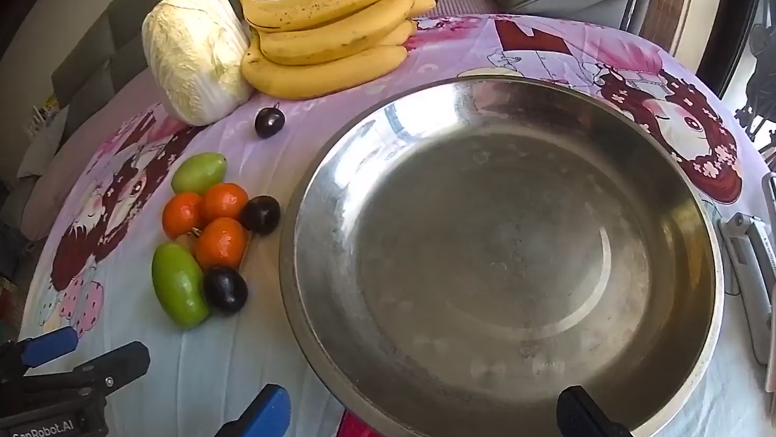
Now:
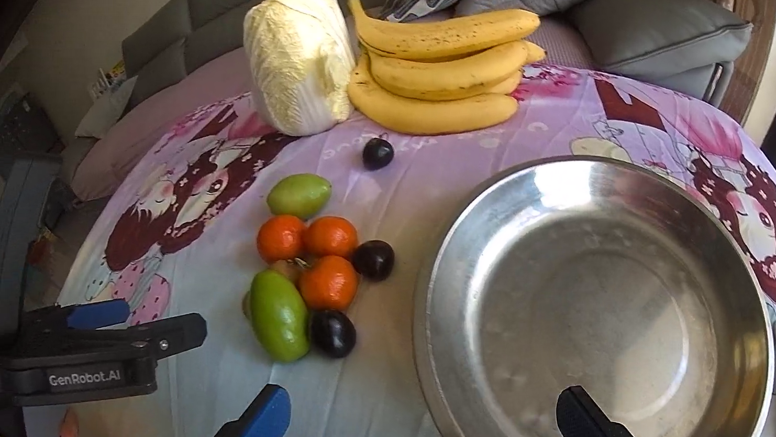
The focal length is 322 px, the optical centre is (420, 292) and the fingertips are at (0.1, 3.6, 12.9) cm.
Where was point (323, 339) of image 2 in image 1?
[217, 297]
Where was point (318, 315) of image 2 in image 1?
[208, 274]
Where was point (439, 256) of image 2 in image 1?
[304, 196]
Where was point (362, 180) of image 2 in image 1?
[256, 149]
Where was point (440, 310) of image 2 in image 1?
[310, 249]
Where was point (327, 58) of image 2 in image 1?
[214, 45]
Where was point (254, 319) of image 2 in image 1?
[158, 292]
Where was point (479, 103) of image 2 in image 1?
[366, 57]
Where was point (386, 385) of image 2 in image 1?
[273, 333]
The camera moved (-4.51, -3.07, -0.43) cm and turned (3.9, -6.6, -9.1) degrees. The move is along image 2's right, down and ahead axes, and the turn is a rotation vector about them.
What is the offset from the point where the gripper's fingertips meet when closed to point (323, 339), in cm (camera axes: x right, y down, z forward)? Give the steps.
Same point in image 1: (217, 297)
Lens distortion: too large to triangulate
Estimated depth ≈ 17.6 cm
Right of the camera ≈ -5.5 cm
Down from the camera ≈ 2.7 cm
From the fingertips = (right, down, depth) - fingertips = (-5.5, 2.7, 17.6) - (0.1, 3.6, 12.9) = (-5.6, -0.9, 4.7) cm
Between the fingers? no
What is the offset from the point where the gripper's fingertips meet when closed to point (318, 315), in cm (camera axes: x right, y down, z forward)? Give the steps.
Same point in image 1: (208, 274)
Lens distortion: too large to triangulate
Estimated depth ≈ 18.0 cm
Right of the camera ≈ -6.0 cm
Down from the camera ≈ 1.3 cm
From the fingertips = (right, down, depth) - fingertips = (-6.0, 1.3, 18.0) - (0.1, 3.6, 12.9) = (-6.1, -2.3, 5.1) cm
Between the fingers? no
